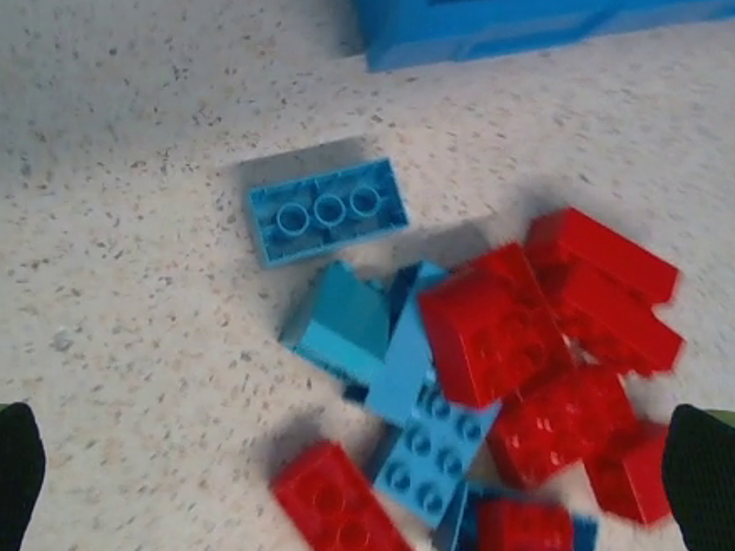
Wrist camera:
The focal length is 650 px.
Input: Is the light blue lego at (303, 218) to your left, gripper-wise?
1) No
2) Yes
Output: 2) Yes
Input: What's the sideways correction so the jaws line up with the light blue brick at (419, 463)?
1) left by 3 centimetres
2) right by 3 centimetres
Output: 2) right by 3 centimetres
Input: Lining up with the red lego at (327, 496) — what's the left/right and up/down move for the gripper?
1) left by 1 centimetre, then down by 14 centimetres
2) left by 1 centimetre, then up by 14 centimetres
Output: 1) left by 1 centimetre, then down by 14 centimetres
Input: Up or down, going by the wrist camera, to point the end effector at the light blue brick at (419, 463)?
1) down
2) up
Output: 1) down
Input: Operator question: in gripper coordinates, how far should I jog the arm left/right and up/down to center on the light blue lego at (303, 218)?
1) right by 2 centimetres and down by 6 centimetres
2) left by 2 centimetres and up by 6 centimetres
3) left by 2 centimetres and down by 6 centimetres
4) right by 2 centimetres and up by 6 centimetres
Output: 3) left by 2 centimetres and down by 6 centimetres
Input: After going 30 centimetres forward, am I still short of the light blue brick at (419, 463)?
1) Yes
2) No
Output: 2) No
